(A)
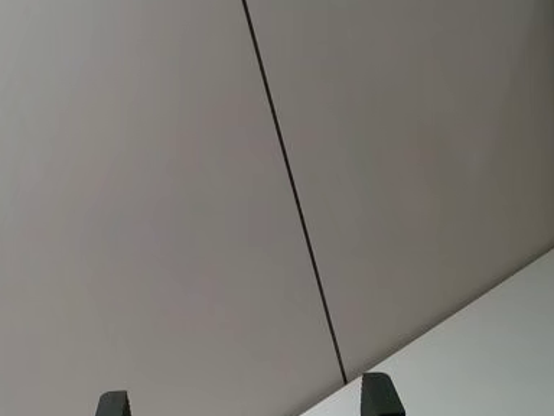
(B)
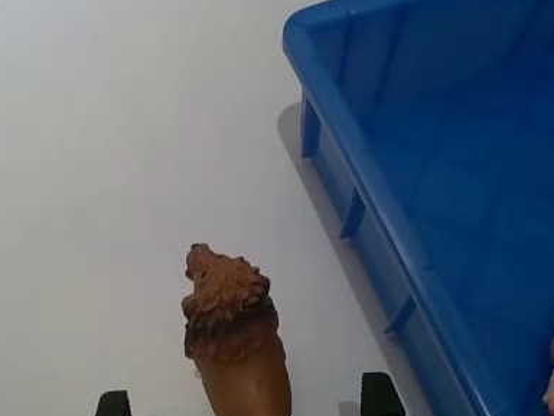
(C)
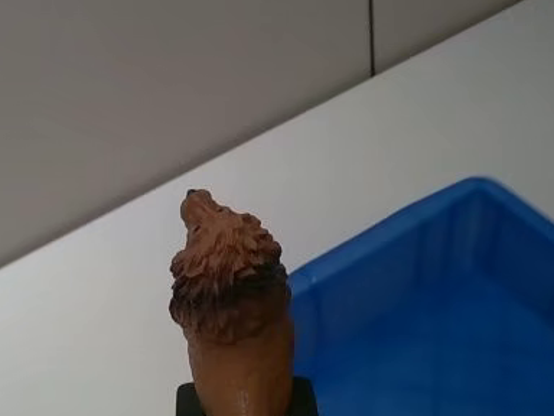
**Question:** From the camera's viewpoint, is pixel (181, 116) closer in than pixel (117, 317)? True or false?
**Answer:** false

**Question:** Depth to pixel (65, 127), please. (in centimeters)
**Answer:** 41.0 cm

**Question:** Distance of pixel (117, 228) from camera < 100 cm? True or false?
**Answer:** true

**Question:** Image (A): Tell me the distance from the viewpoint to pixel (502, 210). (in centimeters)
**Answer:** 73.1 cm

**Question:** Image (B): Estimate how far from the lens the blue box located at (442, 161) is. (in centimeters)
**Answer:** 27.2 cm

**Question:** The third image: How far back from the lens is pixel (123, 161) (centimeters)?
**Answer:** 45.4 cm

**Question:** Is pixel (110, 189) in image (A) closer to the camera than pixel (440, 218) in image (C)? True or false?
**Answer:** false

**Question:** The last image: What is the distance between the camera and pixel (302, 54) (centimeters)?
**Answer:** 49.7 cm

